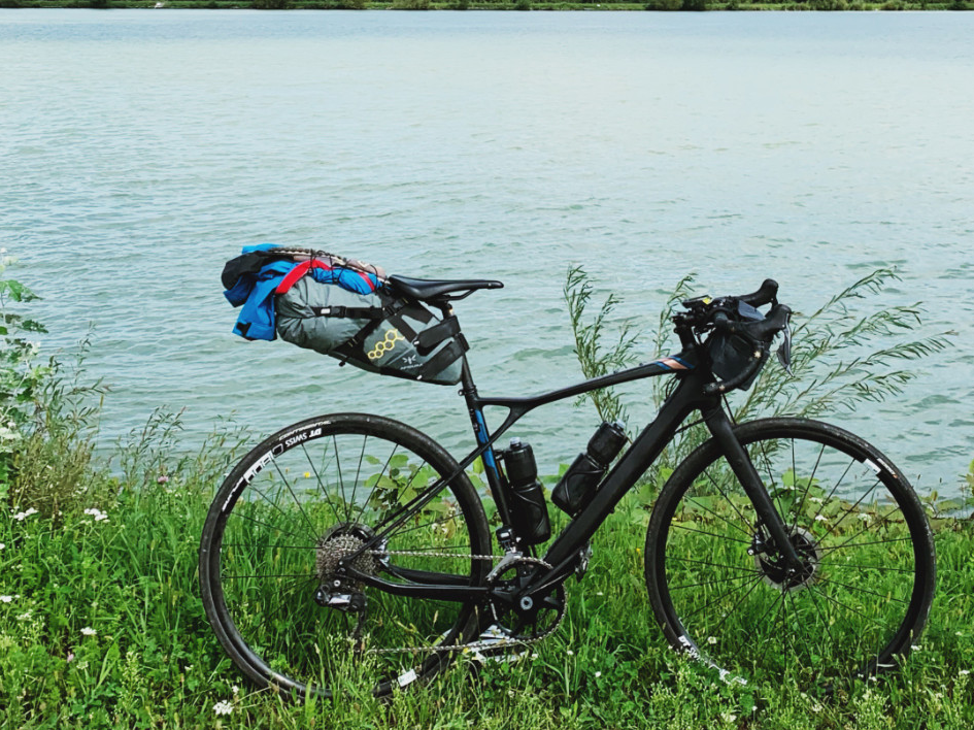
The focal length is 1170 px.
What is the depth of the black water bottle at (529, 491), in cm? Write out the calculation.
Edges: (515, 438), (534, 545)
Actual size ≈ 34.7 cm
Size in pixels = √((534 − 515)² + (545 − 438)²) = 109 px
Depth = focal length × actual size / size in pixels = 1170 × 34.7 / 109 = 372.5 cm
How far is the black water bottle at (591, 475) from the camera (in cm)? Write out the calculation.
Edges: (621, 426), (561, 509)
Actual size ≈ 32.6 cm
Size in pixels = √((621 − 561)² + (509 − 426)²) = 102 px
Depth = focal length × actual size / size in pixels = 1170 × 32.6 / 102 = 373.9 cm
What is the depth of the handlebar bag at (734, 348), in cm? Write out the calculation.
Edges: (740, 300), (741, 390)
Actual size ≈ 27.3 cm
Size in pixels = √((741 − 740)² + (390 − 300)²) = 90 px
Depth = focal length × actual size / size in pixels = 1170 × 27.3 / 90 = 354.9 cm
